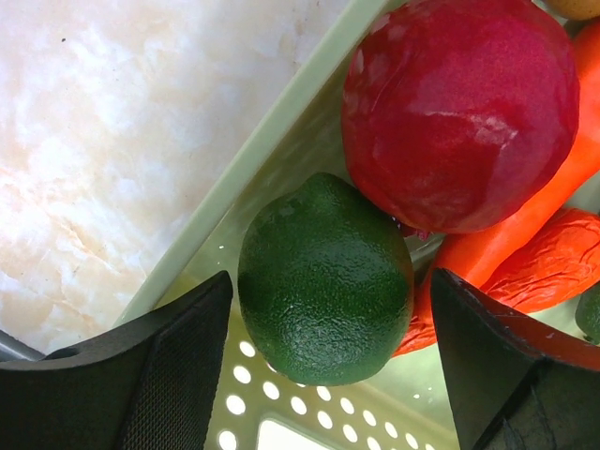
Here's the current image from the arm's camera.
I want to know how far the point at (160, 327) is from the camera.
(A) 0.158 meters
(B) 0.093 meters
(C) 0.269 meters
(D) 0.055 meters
B
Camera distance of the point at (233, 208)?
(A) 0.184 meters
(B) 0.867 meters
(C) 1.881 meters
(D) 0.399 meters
A
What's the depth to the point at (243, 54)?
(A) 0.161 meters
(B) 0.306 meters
A
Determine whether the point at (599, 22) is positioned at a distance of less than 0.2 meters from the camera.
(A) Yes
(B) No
A
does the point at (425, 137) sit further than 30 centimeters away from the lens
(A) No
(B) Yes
A
